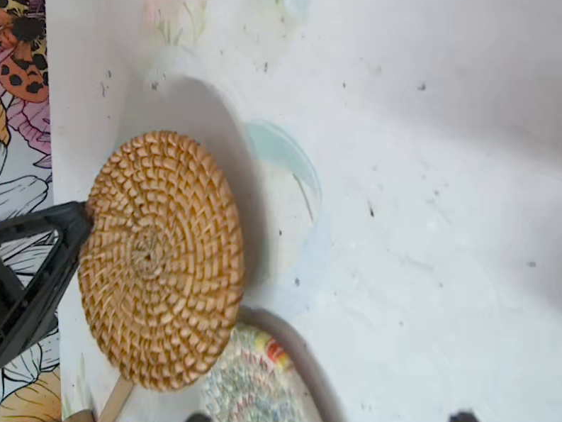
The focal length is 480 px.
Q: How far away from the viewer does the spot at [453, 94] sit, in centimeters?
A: 11.9 centimeters
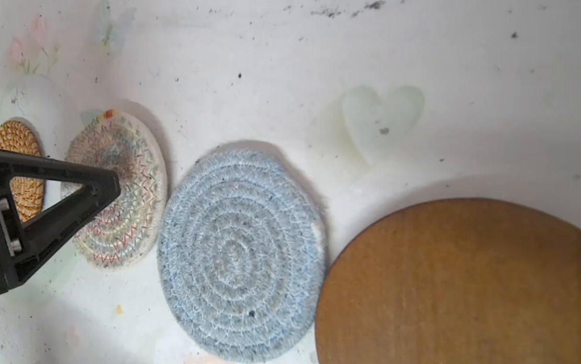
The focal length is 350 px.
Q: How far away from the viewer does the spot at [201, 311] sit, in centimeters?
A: 19.2 centimeters
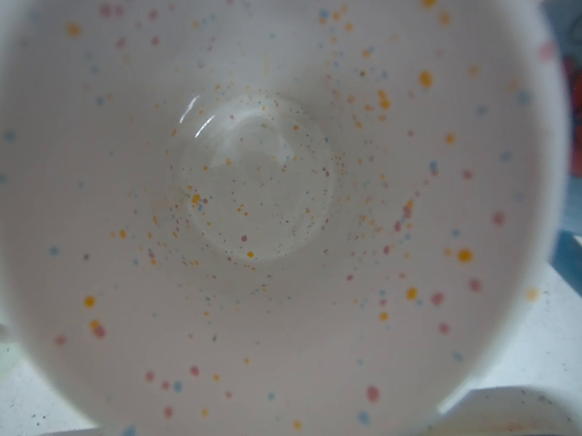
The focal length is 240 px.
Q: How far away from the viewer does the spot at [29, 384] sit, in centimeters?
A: 13.4 centimeters
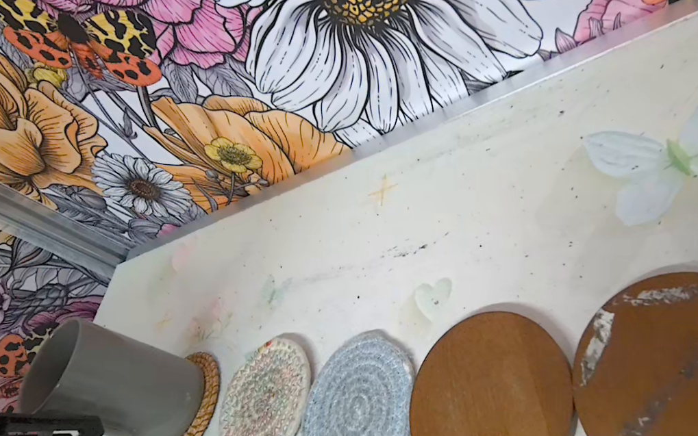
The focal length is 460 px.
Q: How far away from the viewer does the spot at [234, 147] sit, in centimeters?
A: 59.9 centimeters
